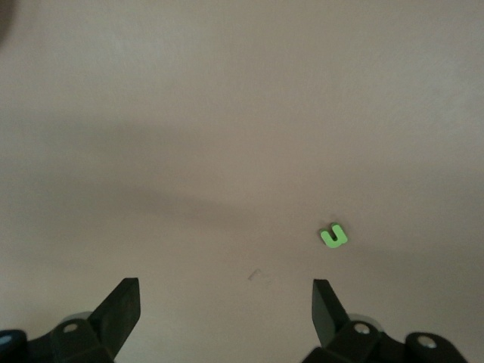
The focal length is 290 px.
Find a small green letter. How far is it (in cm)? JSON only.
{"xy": [338, 237], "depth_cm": 32.2}
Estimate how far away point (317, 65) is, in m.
0.290
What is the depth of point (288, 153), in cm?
31.6
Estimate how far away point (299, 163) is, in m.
0.317
